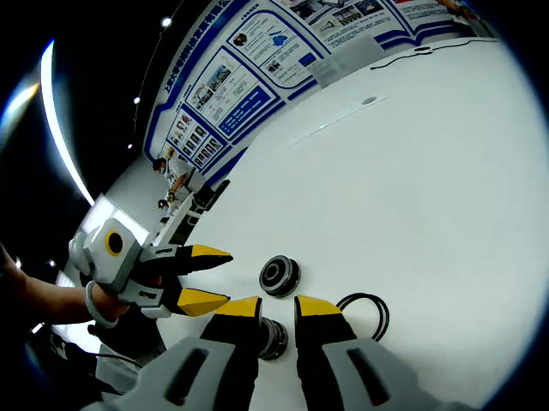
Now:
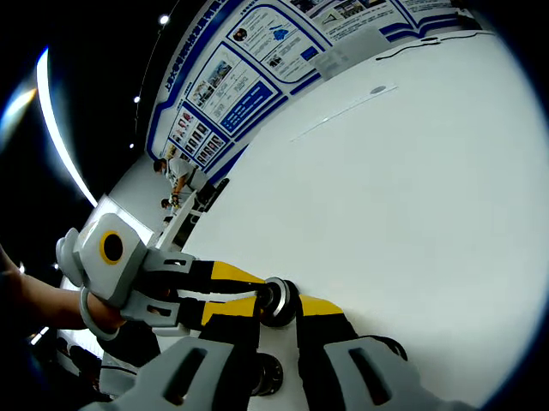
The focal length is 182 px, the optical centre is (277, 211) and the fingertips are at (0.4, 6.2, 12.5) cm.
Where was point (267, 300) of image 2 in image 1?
[271, 273]
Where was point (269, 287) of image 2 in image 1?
[275, 262]
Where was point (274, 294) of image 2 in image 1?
[278, 269]
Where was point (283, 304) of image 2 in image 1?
[286, 277]
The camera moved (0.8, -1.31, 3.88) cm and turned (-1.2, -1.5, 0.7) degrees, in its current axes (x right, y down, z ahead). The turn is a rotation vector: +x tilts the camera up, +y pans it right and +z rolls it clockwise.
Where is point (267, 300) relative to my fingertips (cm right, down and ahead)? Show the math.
Same point in image 1: (271, 273)
Lens distortion: too large to triangulate
Depth by eye ~ 13.2 cm
Right of the camera ~ -0.9 cm
Down from the camera ~ 7.0 cm
Offset = (right, down, depth) - fingertips = (-0.9, 7.0, 13.2) - (0.4, 6.2, 12.5) = (-1.3, 0.8, 0.7) cm
Between the fingers? maybe
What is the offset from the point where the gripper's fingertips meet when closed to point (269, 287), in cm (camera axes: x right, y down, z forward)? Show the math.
Same point in image 1: (275, 262)
Lens distortion: too large to triangulate
Depth by eye ~ 14.0 cm
Right of the camera ~ -0.7 cm
Down from the camera ~ 6.2 cm
Offset = (right, down, depth) - fingertips = (-0.7, 6.2, 14.0) - (0.4, 6.2, 12.5) = (-1.1, 0.0, 1.5) cm
Between the fingers? maybe
